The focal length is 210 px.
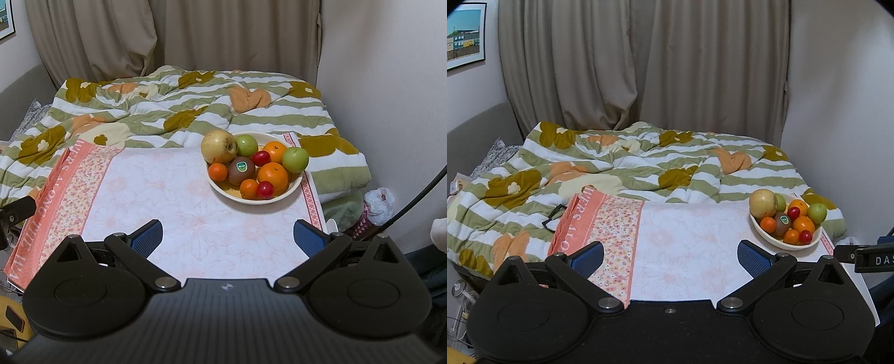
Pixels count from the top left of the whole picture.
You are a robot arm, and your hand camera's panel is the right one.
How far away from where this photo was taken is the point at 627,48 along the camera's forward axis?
105.7cm

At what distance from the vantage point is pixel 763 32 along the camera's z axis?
1017 mm

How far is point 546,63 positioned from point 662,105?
0.94 meters

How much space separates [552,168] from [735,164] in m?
0.93

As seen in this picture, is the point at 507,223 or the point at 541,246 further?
the point at 507,223

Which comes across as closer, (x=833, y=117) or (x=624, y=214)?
(x=624, y=214)

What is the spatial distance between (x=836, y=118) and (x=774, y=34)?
0.78 m

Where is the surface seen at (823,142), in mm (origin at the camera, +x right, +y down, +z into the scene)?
(867, -299, 922)

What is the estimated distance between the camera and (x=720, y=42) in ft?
3.62

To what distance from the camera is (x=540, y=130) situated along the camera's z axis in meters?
1.01

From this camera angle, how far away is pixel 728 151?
1178mm

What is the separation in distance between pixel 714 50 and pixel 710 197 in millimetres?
1033

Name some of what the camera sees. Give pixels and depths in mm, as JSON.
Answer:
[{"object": "striped flowered quilt", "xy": [628, 165], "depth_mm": 1009}]

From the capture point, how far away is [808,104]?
1.01m

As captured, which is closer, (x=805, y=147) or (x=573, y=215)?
(x=573, y=215)

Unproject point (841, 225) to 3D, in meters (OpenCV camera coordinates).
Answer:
(0.653, 0.116, 0.589)

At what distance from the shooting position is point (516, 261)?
7.8cm

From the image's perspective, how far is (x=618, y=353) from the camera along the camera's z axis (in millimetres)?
41
